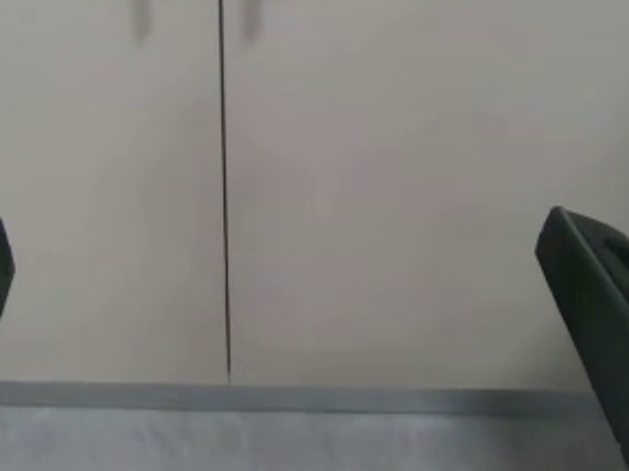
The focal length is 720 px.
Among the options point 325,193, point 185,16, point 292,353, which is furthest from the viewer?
point 292,353

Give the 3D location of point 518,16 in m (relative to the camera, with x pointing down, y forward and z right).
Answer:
(-0.166, 0.565, 0.151)

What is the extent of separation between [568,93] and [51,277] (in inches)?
20.16

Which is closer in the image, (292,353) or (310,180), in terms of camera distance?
(310,180)

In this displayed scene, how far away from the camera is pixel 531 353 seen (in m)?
0.818

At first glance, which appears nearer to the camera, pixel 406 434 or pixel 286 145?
pixel 286 145

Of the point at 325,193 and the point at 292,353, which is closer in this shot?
the point at 325,193

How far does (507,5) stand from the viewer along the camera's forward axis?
0.558 meters

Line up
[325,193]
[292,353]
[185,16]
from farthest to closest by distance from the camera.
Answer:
[292,353], [325,193], [185,16]

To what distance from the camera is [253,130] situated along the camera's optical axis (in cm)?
61.3

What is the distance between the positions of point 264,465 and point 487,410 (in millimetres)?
309

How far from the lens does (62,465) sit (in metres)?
0.850

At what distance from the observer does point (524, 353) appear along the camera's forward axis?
0.817 meters

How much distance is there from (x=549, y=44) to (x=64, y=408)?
0.733 metres

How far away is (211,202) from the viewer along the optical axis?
659 millimetres

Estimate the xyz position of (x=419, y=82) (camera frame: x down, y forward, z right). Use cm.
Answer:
(-12.4, 59.3, 8.2)

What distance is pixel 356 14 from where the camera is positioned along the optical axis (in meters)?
0.553

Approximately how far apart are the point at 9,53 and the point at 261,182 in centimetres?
24.1

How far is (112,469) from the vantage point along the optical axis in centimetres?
85.2

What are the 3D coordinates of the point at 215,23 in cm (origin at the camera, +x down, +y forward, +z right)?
(-16.5, 55.0, -7.8)

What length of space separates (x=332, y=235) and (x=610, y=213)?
0.837ft

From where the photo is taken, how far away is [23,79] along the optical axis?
0.567 meters

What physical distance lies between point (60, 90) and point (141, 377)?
14.75 inches
